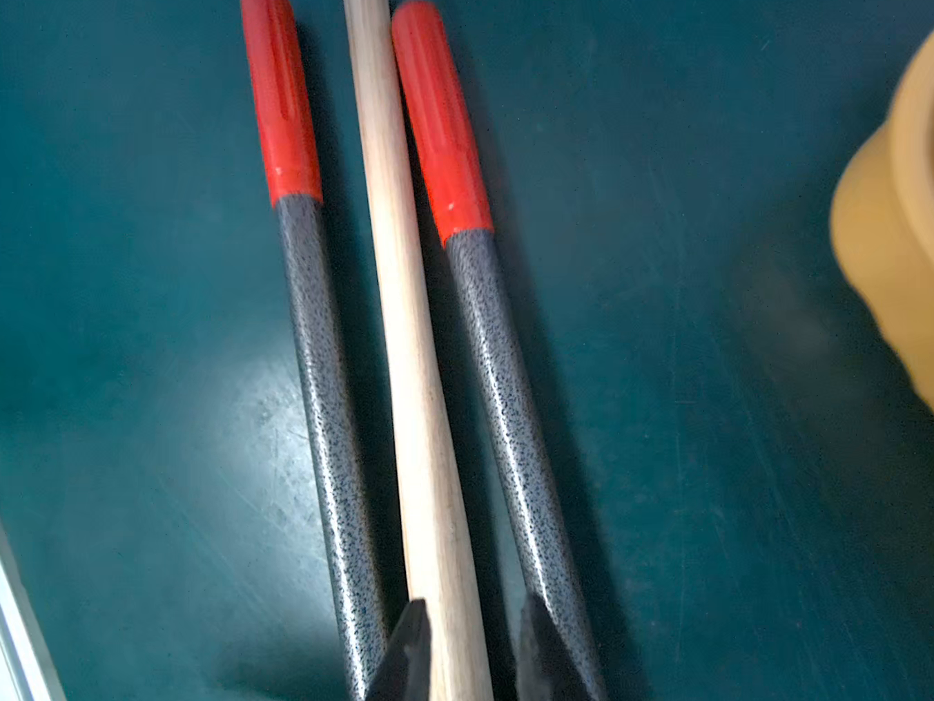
Input: how far do the fingers have to go forward to get to the grey shaft @ (472, 250)
(A) 14.8 centimeters (B) 21.4 centimeters (C) 31.0 centimeters (D) 10.2 centimeters
Output: (A)
Input: How far left or right of the fingertips is the wooden handle @ (440, 561)?
Output: left 1.1 centimeters
Input: what's the side-to-side gap from the fingers to the grey shaft @ (472, 250)
Output: right 0.3 centimeters
Input: How far forward, along the gripper's axis, is the wooden handle @ (440, 561) from the tips of the jaws?
(A) 13.0 centimeters (B) 21.1 centimeters (C) 34.3 centimeters (D) 8.0 centimeters
Output: (D)
Input: For the grey shaft @ (472, 250), give the up-or-down offset from the gripper's boresight in the wrist image.
(A) up 4.4 centimeters (B) down 4.4 centimeters
Output: (A)
